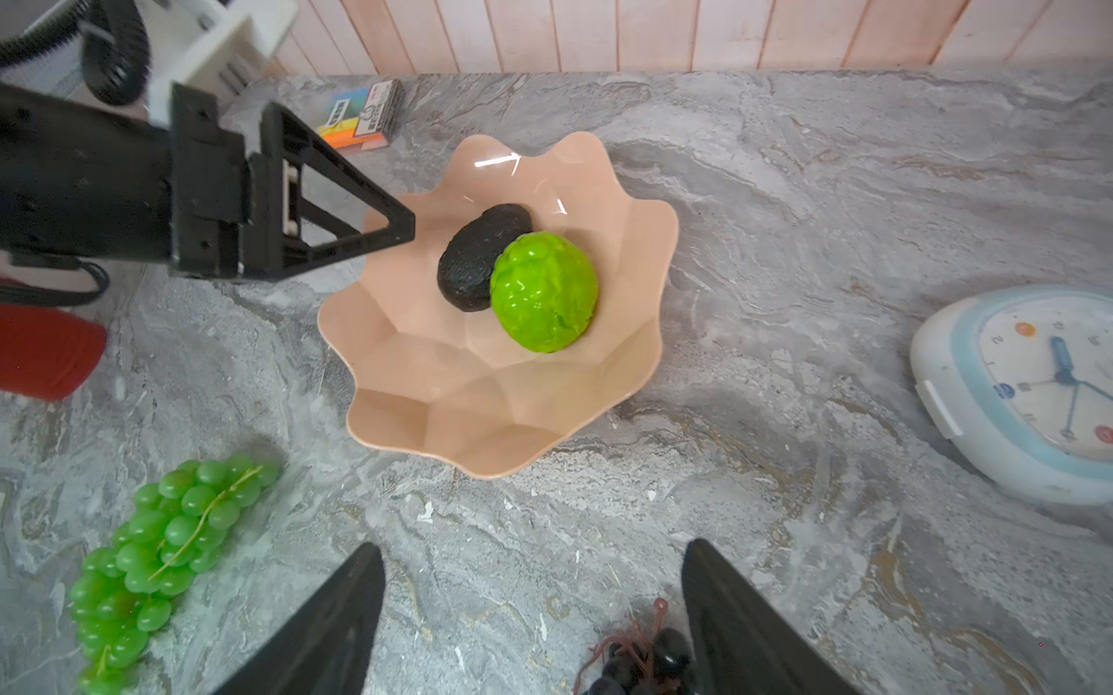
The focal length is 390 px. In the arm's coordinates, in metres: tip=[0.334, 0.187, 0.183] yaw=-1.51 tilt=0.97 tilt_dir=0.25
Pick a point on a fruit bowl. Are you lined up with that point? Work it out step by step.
Fruit bowl: pixel (465, 399)
Where the gripper would land if it went straight down: (597, 557)
Gap right in the picture: about -0.084 m
Gap up in the picture: about 0.095 m
Picture right, in the arm's axes = (cos(yaw), sin(yaw)) = (cos(-1.51), sin(-1.51)) = (0.061, -0.998)
Picture up, in the arm's axes = (-sin(yaw), cos(yaw)) = (0.998, 0.061)
Move = gap right * picture right + gap up * picture up = -0.084 * (0.061, -0.998) + 0.095 * (0.998, 0.061) = (0.090, 0.090) m
New position = tip + move = (0.334, 0.187) + (0.090, 0.090) = (0.424, 0.277) m
Length of the move = sqrt(0.090^2 + 0.090^2) = 0.127 m
Lined up (within 0.02 m)? 0.127 >= 0.02, so no
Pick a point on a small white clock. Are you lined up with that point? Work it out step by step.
Small white clock: pixel (991, 370)
Where the gripper would land if it went straight down: (597, 557)
Gap right in the picture: about 0.211 m
Gap up in the picture: about 0.079 m
Picture right, in the arm's axes = (cos(yaw), sin(yaw)) = (cos(-1.51), sin(-1.51)) = (0.061, -0.998)
Picture up, in the arm's axes = (-sin(yaw), cos(yaw)) = (0.998, 0.061)
Move = gap right * picture right + gap up * picture up = 0.211 * (0.061, -0.998) + 0.079 * (0.998, 0.061) = (0.092, -0.206) m
New position = tip + move = (0.334, 0.187) + (0.092, -0.206) = (0.426, -0.019) m
Length of the move = sqrt(0.092^2 + (-0.206)^2) = 0.226 m
Lined up (within 0.02 m)? 0.226 >= 0.02, so no
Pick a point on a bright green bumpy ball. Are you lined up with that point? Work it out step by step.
Bright green bumpy ball: pixel (542, 281)
Where the gripper would land if it went straight down: (597, 557)
Gap right in the picture: about -0.014 m
Gap up in the picture: about 0.142 m
Picture right, in the arm's axes = (cos(yaw), sin(yaw)) = (cos(-1.51), sin(-1.51)) = (0.061, -0.998)
Picture up, in the arm's axes = (-sin(yaw), cos(yaw)) = (0.998, 0.061)
Move = gap right * picture right + gap up * picture up = -0.014 * (0.061, -0.998) + 0.142 * (0.998, 0.061) = (0.141, 0.023) m
New position = tip + move = (0.334, 0.187) + (0.141, 0.023) = (0.475, 0.210) m
Length of the move = sqrt(0.141^2 + 0.023^2) = 0.143 m
Lined up (within 0.02 m)? 0.143 >= 0.02, so no
